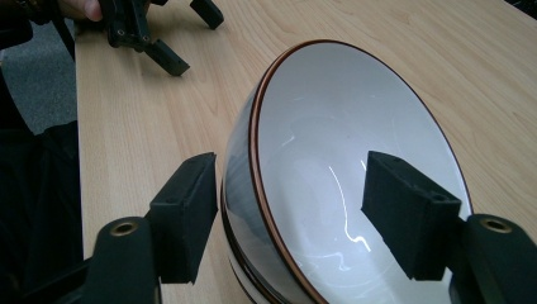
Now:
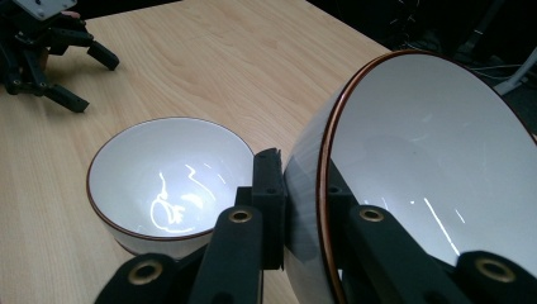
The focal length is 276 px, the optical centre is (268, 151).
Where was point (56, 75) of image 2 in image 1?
[154, 29]
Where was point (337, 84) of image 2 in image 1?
[495, 82]
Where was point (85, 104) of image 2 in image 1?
[185, 67]
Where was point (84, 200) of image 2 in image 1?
hidden
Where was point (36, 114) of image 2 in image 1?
[131, 72]
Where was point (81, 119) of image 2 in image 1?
[178, 85]
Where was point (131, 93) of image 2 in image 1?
[233, 59]
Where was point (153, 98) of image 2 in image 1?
[260, 69]
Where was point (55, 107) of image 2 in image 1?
[151, 66]
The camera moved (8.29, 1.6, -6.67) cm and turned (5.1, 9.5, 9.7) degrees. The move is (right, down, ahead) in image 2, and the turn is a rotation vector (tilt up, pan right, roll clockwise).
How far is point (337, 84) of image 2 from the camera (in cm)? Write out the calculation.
Same point in image 1: (495, 82)
Lens distortion: small
Corrected for the turn = (495, 82) rotated by (-5.1, -9.5, -9.7) degrees = (413, 85)
Disparity in x = 413 - 337 = 76 px
Pixels from centre = 413 - 268 = 145 px
Depth = (focal length * move right - pixels from centre * move ahead) / disparity = (276 * 8.29 - 145 * (-6.67)) / 76 = (2288.04 - (-967.15)) / 76 = 3255.19 / 76 = 42.8 cm
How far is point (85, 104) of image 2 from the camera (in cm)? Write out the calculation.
Same point in image 1: (185, 67)
Lens distortion: small
Corrected for the turn = (185, 67) rotated by (-5.1, -9.5, -9.7) degrees = (123, 108)
Disparity in x = 123 - 85 = 38 px
Pixels from centre = 123 - 268 = -145 px
Depth = (focal length * move right - pixels from centre * move ahead) / disparity = (276 * 8.29 - (-145) * (-6.67)) / 38 = (2288.04 - 967.15) / 38 = 1320.89 / 38 = 34.8 cm
